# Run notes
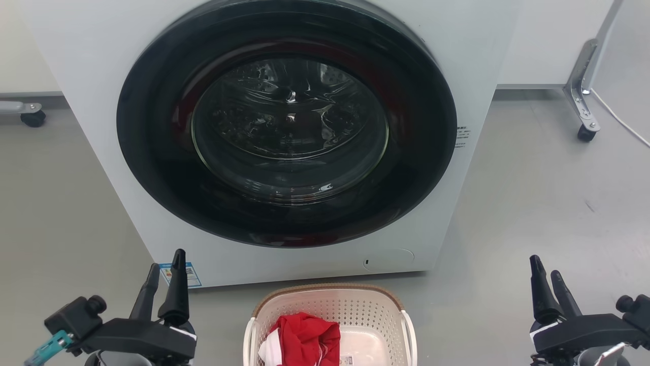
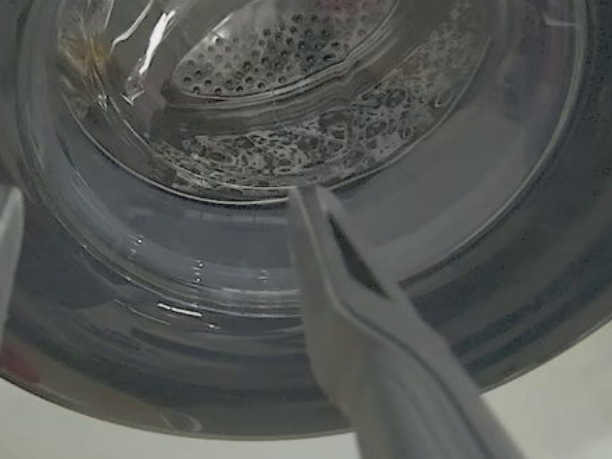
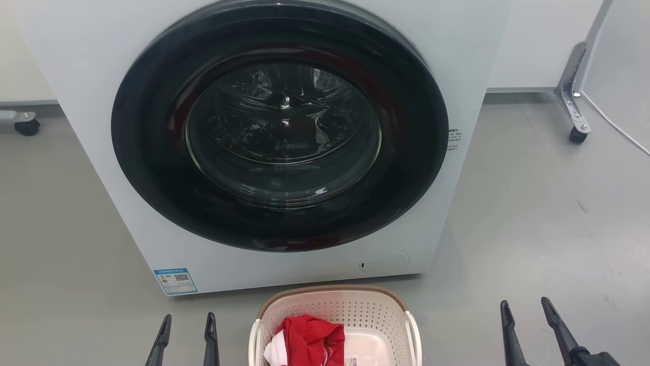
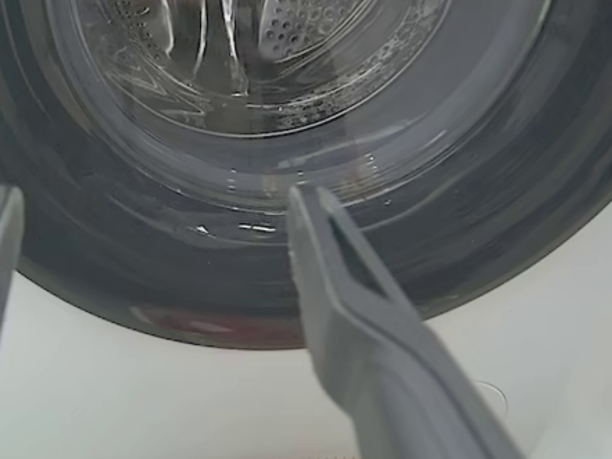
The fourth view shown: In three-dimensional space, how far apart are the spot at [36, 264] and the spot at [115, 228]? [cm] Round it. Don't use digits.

five centimetres

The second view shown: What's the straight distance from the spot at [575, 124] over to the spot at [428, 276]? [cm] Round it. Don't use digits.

twelve centimetres

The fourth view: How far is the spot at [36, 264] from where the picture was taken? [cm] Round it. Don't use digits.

forty centimetres

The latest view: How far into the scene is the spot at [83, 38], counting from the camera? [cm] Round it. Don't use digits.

thirty-seven centimetres

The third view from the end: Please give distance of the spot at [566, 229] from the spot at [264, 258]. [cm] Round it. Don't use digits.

eighteen centimetres

